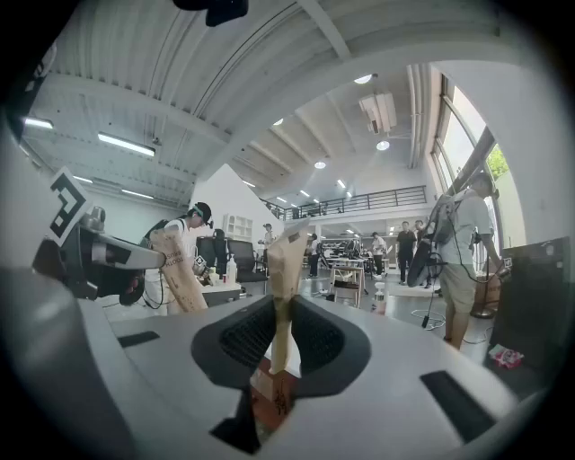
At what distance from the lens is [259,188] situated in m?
9.708

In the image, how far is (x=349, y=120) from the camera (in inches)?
166.19

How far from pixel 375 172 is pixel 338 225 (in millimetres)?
3185

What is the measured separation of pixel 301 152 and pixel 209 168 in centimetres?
553.6

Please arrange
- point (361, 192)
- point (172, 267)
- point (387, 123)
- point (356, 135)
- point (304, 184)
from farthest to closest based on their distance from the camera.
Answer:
point (304, 184), point (361, 192), point (356, 135), point (387, 123), point (172, 267)

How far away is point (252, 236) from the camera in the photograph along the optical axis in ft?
15.716

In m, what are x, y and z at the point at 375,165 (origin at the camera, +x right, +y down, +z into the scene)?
(4.130, -2.939, 5.338)

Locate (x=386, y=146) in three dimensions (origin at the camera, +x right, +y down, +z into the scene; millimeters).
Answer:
(3779, -3087, 3966)

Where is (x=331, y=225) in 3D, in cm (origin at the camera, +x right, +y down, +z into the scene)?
(229.8, -19.6, 677.1)

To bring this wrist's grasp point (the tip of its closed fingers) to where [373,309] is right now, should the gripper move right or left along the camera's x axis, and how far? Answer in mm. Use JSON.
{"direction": "right", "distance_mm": 377}

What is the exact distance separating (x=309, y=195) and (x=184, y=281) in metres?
7.958

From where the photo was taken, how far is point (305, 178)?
25.720ft

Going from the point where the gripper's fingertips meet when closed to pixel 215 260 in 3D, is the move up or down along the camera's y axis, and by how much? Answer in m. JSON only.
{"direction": "down", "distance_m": 0.534}

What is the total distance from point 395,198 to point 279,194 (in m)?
6.703

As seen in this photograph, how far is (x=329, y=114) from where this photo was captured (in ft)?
14.042

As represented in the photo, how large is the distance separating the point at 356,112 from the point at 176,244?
629.1cm

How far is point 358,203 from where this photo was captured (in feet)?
19.030

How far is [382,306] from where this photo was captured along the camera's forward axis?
0.444 m

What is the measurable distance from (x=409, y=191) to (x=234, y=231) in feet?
22.638

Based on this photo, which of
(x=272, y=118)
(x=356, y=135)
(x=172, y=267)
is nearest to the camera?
(x=172, y=267)

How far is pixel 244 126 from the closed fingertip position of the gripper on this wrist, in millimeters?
2124

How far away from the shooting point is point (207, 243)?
261.8 cm

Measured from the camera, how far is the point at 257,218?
5.068 meters

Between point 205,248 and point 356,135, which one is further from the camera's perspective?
point 356,135

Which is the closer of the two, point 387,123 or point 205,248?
point 205,248

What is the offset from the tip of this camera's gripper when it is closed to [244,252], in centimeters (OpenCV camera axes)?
(-72.8, 35.8, 223.2)

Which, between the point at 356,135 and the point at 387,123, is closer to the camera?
the point at 387,123
